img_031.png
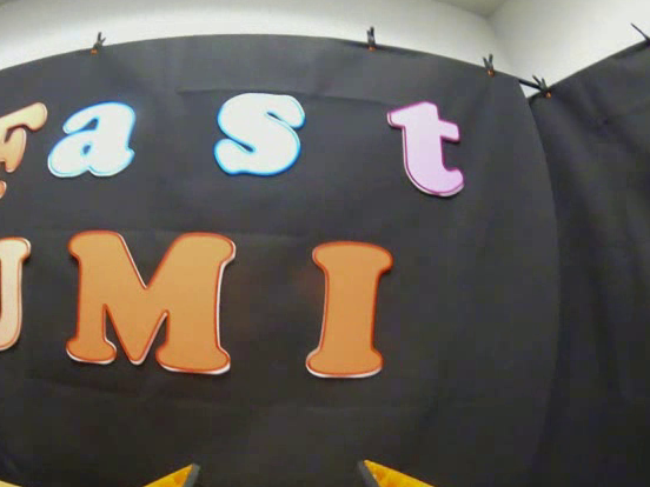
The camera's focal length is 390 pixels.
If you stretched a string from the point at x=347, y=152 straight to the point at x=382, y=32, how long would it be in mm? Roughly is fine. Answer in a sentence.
The distance separating the point at x=347, y=152 and the point at x=382, y=32 is roughly 550 mm.
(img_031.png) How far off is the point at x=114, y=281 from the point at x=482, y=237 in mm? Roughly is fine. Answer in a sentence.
Measured point to point, the point at x=482, y=237 and the point at x=114, y=281 are 819 mm apart.
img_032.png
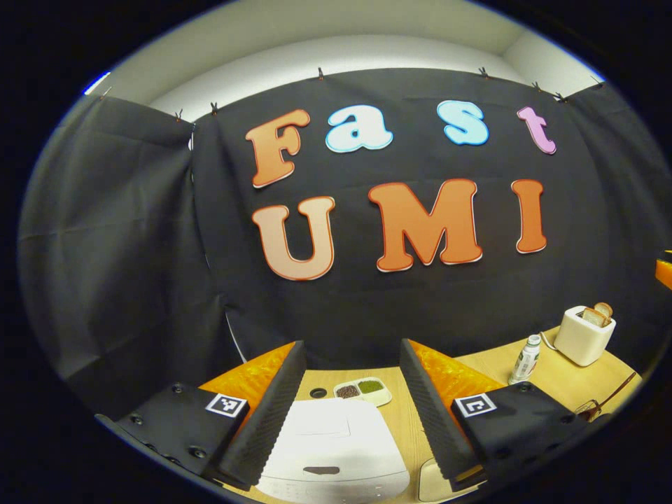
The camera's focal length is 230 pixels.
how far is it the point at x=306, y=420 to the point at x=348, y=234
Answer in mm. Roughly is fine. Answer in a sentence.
The distance separating the point at x=306, y=420 and the point at x=348, y=234 is roughly 636 mm.
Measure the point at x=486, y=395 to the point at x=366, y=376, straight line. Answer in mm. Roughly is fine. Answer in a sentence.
A straight line from the point at x=486, y=395 to the point at x=366, y=376 would be 753 mm long.
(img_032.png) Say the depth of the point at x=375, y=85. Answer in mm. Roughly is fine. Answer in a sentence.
The z-distance from the camera to the point at x=375, y=85 is 661 mm.
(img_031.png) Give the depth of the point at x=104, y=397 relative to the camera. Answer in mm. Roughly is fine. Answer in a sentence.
The range from the camera to the point at x=104, y=397 is 614 mm.
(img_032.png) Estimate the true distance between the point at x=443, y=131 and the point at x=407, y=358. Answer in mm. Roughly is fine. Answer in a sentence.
The point at x=443, y=131 and the point at x=407, y=358 sit about 814 mm from each other.
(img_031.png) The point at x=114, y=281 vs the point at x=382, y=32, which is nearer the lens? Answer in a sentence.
In the comparison between the point at x=114, y=281 and the point at x=382, y=32, the closer to the camera is the point at x=114, y=281.
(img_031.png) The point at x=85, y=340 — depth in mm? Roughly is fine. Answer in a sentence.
The point at x=85, y=340 has a depth from the camera of 626 mm.
